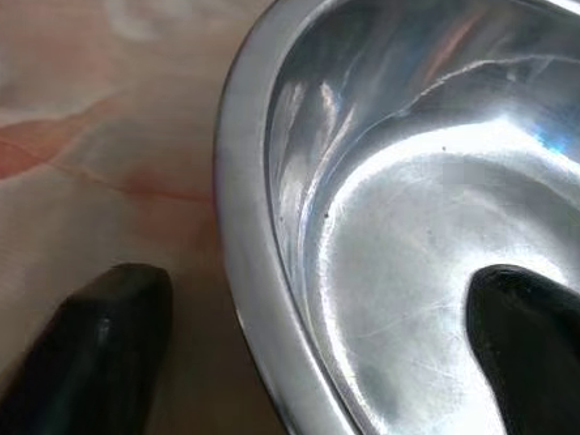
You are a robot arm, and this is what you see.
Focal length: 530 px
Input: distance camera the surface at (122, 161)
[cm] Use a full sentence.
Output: The camera sees the surface at (122, 161) at a depth of 13.7 centimeters.
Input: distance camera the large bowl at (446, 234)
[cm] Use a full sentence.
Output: The camera sees the large bowl at (446, 234) at a depth of 15.0 centimeters.
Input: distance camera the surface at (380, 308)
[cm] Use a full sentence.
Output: The camera sees the surface at (380, 308) at a depth of 12.9 centimeters.
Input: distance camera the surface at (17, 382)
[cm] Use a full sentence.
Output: The camera sees the surface at (17, 382) at a depth of 6.0 centimeters.
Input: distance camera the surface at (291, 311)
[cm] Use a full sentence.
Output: The camera sees the surface at (291, 311) at a depth of 7.3 centimeters.
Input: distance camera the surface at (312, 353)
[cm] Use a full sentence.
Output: The camera sees the surface at (312, 353) at a depth of 7.0 centimeters.
